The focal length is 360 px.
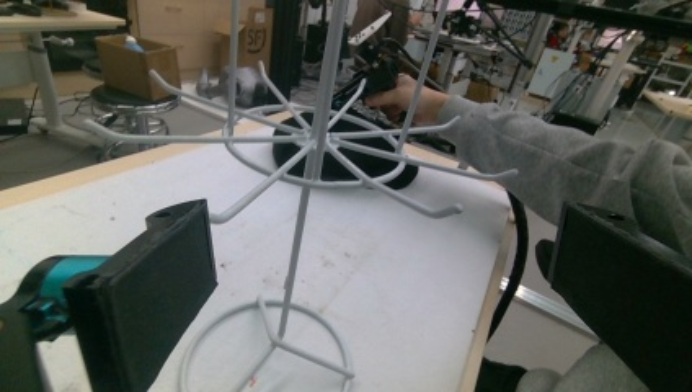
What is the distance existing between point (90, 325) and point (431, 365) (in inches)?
12.86

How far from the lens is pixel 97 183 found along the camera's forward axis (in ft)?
1.58

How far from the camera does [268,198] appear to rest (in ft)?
1.74

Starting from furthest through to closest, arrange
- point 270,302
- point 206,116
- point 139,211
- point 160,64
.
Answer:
point 206,116 → point 160,64 → point 139,211 → point 270,302

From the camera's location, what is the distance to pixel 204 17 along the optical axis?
9.902 ft

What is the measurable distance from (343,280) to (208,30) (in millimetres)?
3338

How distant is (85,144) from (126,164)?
1.71 meters

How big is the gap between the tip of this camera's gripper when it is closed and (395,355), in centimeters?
25.8

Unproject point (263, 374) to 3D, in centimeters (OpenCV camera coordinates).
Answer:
(-6.8, 14.6, 28.8)

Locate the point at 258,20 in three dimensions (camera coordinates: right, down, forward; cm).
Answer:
(-74.7, -150.0, 300.8)

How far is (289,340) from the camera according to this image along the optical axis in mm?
320

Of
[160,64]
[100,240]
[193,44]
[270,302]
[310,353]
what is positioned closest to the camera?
[310,353]

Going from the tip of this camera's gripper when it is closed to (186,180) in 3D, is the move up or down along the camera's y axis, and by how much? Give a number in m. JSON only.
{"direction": "up", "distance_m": 0.031}

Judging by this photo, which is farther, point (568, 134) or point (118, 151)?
point (118, 151)

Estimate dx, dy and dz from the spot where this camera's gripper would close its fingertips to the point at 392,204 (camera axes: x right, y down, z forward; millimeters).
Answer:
(66, 7, 469)

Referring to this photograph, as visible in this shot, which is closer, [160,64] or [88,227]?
[88,227]

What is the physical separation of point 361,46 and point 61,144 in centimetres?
200.9

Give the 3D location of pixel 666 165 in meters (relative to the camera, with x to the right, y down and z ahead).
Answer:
(0.353, -0.034, 0.387)

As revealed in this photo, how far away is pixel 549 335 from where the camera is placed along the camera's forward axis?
1330mm

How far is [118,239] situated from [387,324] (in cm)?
31.1

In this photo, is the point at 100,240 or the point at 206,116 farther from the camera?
the point at 206,116

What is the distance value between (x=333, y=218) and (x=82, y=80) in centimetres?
275.7

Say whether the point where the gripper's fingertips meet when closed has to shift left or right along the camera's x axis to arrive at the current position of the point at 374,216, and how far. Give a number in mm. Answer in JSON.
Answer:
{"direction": "right", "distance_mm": 33}

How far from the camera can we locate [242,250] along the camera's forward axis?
41.7cm

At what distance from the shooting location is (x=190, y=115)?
2480mm

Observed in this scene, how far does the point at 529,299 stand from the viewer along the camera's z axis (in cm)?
148.1

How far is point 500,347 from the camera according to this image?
4.080 ft
